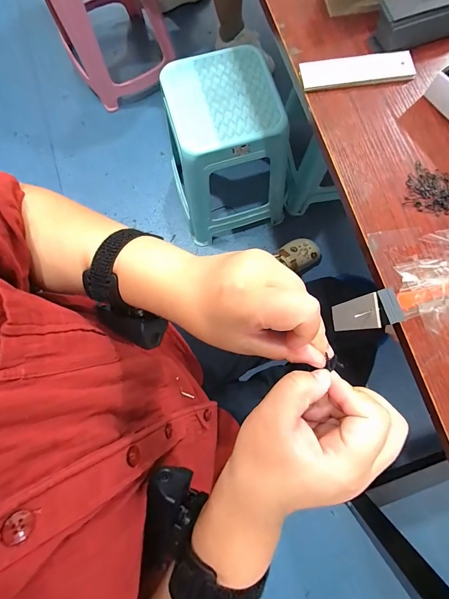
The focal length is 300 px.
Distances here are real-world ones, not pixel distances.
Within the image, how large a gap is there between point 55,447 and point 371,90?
0.430 metres

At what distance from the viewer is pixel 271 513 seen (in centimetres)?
18.9

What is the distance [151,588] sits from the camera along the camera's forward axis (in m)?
0.251

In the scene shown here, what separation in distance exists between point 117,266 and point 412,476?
106.4 cm

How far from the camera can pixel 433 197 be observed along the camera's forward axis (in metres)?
0.286

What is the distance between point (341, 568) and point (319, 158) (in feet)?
6.157

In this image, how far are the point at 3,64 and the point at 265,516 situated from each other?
1.913 metres

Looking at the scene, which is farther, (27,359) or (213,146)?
(213,146)

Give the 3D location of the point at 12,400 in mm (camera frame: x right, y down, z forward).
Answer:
(-112, 52, 168)

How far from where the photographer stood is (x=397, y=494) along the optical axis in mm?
882

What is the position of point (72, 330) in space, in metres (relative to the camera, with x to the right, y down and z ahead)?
(-0.107, 0.021, 0.219)

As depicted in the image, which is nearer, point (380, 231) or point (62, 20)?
point (380, 231)

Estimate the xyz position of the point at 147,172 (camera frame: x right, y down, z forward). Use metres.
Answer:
(-0.297, -0.498, 1.141)

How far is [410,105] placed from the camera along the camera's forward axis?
30.6 centimetres

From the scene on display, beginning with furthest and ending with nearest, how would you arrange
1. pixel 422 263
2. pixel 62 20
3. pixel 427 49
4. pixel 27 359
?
pixel 62 20 > pixel 427 49 > pixel 422 263 > pixel 27 359

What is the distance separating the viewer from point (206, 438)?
35.8 cm

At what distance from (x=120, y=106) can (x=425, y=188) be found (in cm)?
129.2

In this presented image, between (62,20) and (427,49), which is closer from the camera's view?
(427,49)

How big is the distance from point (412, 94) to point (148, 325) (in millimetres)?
380

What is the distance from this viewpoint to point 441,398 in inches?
10.24

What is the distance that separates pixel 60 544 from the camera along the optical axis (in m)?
0.162

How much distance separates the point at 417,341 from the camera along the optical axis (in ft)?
0.873

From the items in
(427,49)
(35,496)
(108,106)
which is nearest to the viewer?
(35,496)
